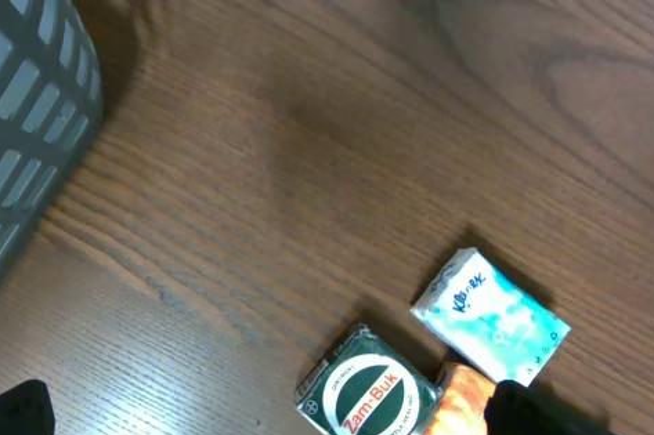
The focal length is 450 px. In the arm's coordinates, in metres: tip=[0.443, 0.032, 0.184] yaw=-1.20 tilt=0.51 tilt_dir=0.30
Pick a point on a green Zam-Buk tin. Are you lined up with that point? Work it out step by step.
Green Zam-Buk tin: pixel (365, 398)
Going straight down, the gripper lands at: (250, 317)
Error right in the picture ≈ 0.067 m
Error up in the picture ≈ -0.043 m
Picture right, in the arm's axes = (cos(yaw), sin(yaw)) = (cos(-1.20), sin(-1.20)) = (0.362, -0.932)
Picture up, in the arm's axes = (-sin(yaw), cos(yaw)) = (0.932, 0.362)
Move = error right × picture right + error up × picture up = 0.067 × (0.362, -0.932) + (-0.043) × (0.932, 0.362) = (-0.016, -0.078) m
Target = tip + move = (0.443, 0.032) + (-0.016, -0.078) = (0.427, -0.046) m
Length of the move = √((-0.016)² + (-0.078)²) = 0.080 m
Lined up (within 0.02 m)? 0.080 ≥ 0.02, so no
